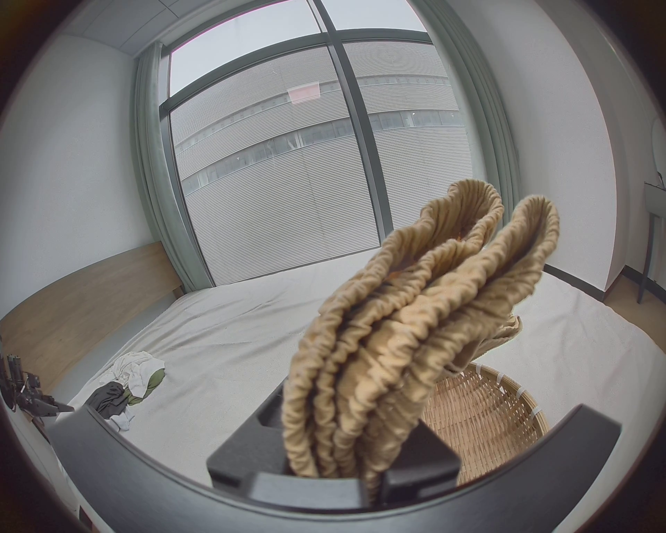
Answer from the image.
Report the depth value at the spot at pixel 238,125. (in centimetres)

97

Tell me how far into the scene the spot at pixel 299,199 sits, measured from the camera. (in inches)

45

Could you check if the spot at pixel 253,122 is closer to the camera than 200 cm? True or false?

true

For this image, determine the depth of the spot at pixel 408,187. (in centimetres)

102

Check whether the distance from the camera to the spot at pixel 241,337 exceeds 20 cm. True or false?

true

